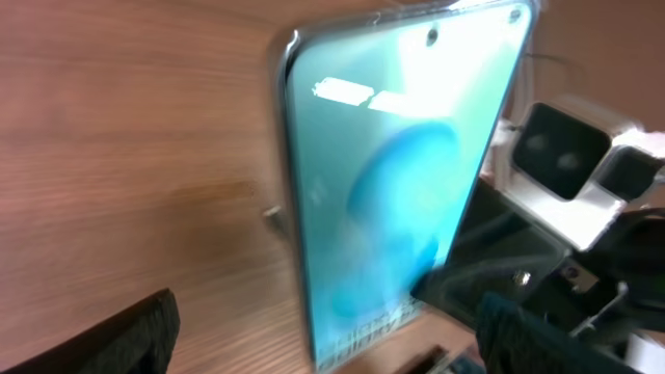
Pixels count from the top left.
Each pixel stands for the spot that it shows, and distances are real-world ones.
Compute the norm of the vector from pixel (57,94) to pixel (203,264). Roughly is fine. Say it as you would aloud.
seventeen centimetres
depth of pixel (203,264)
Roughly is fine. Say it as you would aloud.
thirty centimetres
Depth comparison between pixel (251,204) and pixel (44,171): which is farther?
pixel (251,204)
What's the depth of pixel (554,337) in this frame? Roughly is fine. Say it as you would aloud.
seven centimetres
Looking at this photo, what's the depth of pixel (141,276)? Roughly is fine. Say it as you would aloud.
twenty-seven centimetres
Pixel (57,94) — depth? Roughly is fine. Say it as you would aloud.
twenty-two centimetres
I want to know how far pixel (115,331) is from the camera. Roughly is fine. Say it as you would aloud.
seven centimetres
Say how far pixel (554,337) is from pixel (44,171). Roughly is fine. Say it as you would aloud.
twenty-eight centimetres
